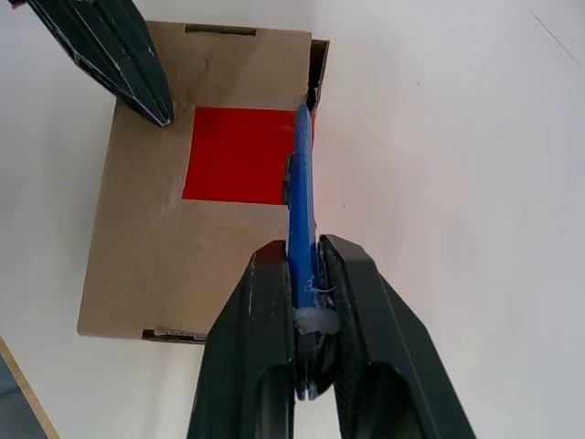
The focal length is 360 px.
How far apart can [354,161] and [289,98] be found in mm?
85

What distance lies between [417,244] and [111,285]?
169 mm

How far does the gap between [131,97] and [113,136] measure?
24mm

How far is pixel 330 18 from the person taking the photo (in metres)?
0.240

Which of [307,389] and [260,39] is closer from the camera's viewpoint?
[307,389]

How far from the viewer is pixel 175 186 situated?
146 mm

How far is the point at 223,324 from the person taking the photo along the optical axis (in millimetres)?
65

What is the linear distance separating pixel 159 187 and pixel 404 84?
0.567 feet

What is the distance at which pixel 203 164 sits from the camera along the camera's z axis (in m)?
0.148

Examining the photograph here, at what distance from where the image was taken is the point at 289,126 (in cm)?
15.1

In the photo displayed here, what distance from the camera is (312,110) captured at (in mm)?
167

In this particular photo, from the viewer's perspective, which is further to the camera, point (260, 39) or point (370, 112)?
point (370, 112)

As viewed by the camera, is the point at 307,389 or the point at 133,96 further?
the point at 133,96

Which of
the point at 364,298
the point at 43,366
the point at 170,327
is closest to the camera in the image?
the point at 364,298

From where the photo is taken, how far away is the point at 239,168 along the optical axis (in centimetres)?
14.7

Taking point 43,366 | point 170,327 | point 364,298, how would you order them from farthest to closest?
point 43,366
point 170,327
point 364,298

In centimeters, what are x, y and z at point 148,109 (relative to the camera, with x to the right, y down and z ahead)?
(-5.4, -4.3, 14.0)

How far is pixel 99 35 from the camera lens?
0.411ft

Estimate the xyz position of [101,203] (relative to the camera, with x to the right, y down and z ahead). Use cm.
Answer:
(-7.5, -0.6, 14.4)

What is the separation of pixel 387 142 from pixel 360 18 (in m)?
0.087

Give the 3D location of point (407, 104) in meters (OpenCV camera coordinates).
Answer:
(0.078, -0.074, 0.233)

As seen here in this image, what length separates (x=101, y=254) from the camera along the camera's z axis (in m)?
0.139

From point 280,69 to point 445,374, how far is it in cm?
13.7
